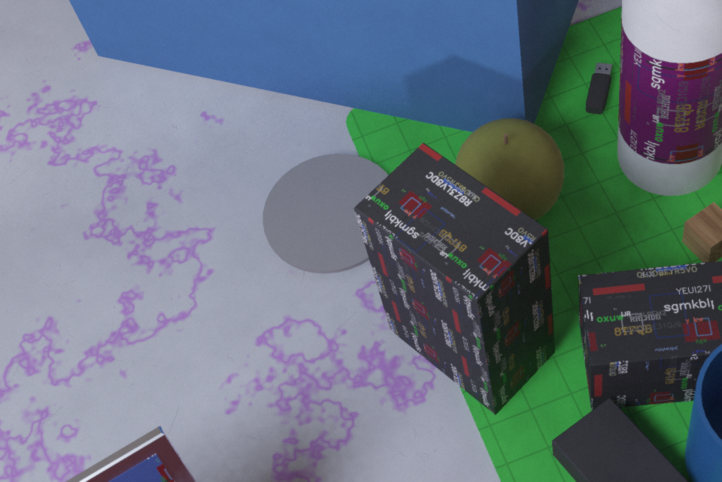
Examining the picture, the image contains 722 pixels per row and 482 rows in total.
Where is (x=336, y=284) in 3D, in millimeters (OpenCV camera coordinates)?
(-18, 32, 897)

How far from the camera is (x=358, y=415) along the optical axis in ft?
2.754

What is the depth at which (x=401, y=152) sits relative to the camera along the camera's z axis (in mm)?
946

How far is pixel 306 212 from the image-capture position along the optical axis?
92.6cm

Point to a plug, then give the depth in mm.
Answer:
(599, 89), 935 mm

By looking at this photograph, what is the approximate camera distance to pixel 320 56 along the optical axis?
0.931 m

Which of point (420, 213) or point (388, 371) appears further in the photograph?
point (388, 371)

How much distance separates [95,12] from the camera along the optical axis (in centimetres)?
99.1

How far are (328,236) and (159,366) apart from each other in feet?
0.509

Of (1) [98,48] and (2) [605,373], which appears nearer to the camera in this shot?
(2) [605,373]

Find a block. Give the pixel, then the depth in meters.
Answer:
[705,233], 0.837 meters

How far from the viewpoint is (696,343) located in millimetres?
750

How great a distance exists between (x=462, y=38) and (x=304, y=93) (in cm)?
17.7

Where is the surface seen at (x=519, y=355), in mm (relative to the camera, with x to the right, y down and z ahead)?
(102, 73, 787)

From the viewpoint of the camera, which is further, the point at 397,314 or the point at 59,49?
the point at 59,49

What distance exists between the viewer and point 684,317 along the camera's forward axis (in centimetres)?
76.1

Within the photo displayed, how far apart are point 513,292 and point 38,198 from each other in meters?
0.441

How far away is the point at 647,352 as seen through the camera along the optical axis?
29.62 inches

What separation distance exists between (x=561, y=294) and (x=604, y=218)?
0.070 meters
